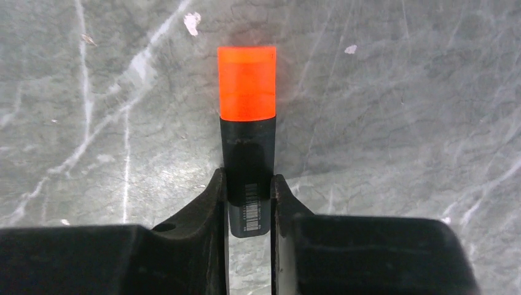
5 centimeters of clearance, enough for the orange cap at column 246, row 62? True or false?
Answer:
True
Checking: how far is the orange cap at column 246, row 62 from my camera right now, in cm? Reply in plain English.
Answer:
The camera sees the orange cap at column 246, row 62 at a depth of 11.2 centimeters.
